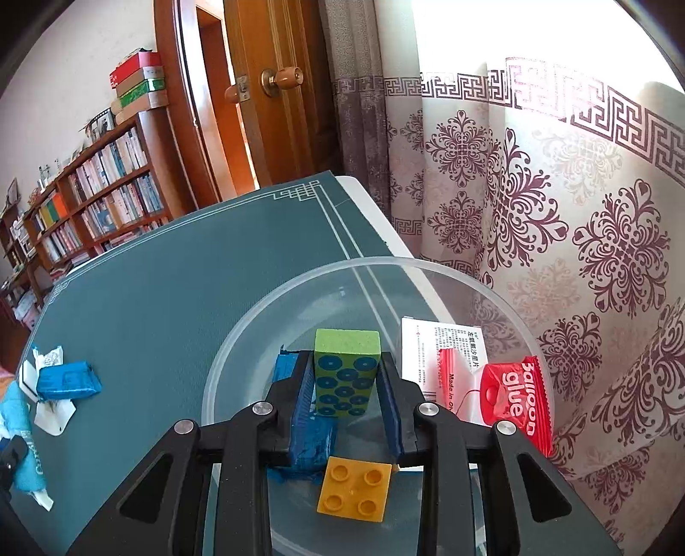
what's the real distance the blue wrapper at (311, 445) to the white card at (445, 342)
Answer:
10.5 cm
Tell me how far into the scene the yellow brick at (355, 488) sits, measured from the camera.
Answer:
9.7 cm
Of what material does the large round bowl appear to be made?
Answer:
The bowl appears to be made of clear plastic.
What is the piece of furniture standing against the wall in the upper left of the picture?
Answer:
It is a wooden bookcase filled with books.
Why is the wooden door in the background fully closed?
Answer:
The wooden door is not closed; it is standing open.
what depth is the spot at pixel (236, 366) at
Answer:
17.1 cm
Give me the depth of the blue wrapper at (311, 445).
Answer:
12.9 cm
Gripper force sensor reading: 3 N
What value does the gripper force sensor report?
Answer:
The gripper force sensor reports 3 N.
